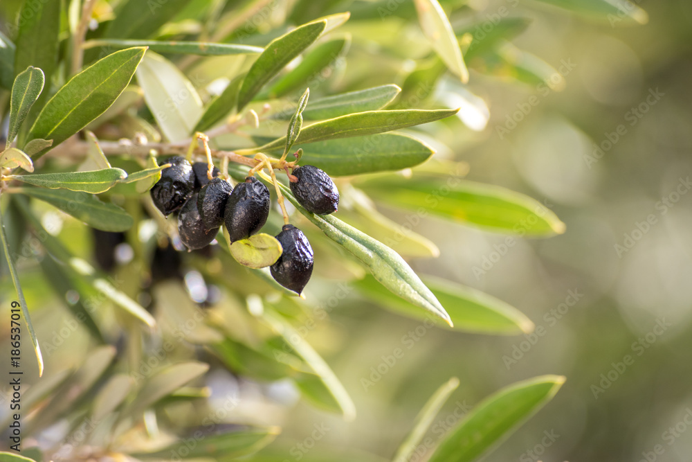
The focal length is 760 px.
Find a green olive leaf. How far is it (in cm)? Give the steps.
Location: (77, 179)
Endpoints: (7, 176), (126, 176)
Size in the image = 126 - 7 = 119 px
Physical size ~ 3.0 cm
Distance from the camera = focal length * physical size / size in the image = 760 * 3.0 / 119 = 19.2 cm
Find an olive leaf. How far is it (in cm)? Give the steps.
Location: (360, 126)
Endpoints: (237, 151), (457, 109)
Size in the image = sqrt((457 - 237)**2 + (151 - 109)**2) = 224 px
Physical size ~ 5.9 cm
Distance from the camera = focal length * physical size / size in the image = 760 * 5.9 / 224 = 20.0 cm
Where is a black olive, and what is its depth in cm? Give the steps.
Location: (293, 260)
Endpoints: (293, 225), (293, 291)
Size in the image = 291 - 225 = 66 px
Physical size ~ 1.7 cm
Distance from the camera = focal length * physical size / size in the image = 760 * 1.7 / 66 = 19.6 cm
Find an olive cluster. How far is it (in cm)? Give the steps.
Location: (242, 211)
Endpoints: (152, 188), (335, 211)
Size in the image = sqrt((335 - 152)**2 + (211 - 188)**2) = 184 px
Physical size ~ 4.8 cm
Distance from the camera = focal length * physical size / size in the image = 760 * 4.8 / 184 = 19.8 cm
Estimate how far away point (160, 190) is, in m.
0.207
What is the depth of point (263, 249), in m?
0.194
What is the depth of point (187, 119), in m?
0.244
